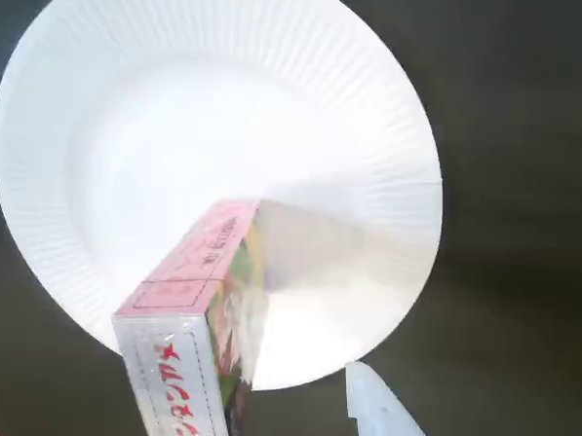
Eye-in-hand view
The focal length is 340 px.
please estimate depth for the point at (506, 130)
Tell me briefly.
Roughly 13.1cm.
With the box at (189, 325) as zero, what's the depth of the spot at (446, 82)? Tell me briefly.
Roughly 6.1cm farther from the camera.
Could you estimate how far the dish at (175, 112) is from the camera? Tell me briefly.
Looks like 13.3cm.
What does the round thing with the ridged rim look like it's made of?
White paper
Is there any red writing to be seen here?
Yes, there is red lettering on the small box.
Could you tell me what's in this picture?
A small pink and white box with red Japanese characters is held over a round white plate on a dark surface, with a pale gripper tip at the bottom edge.
